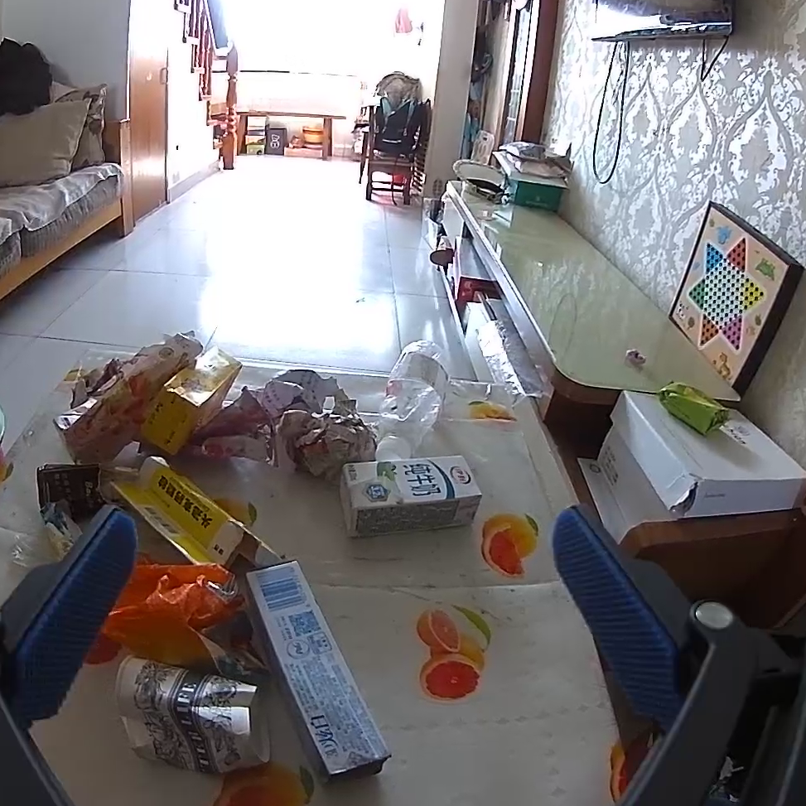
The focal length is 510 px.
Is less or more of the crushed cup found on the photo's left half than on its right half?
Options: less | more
more
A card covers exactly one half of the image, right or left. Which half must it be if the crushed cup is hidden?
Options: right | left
left
